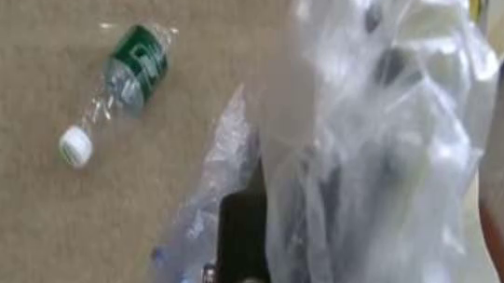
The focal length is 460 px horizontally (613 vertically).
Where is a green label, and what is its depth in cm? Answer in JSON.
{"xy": [139, 49], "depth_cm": 53.5}
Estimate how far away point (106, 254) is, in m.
0.479
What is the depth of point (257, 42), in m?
0.645
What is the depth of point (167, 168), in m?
0.534
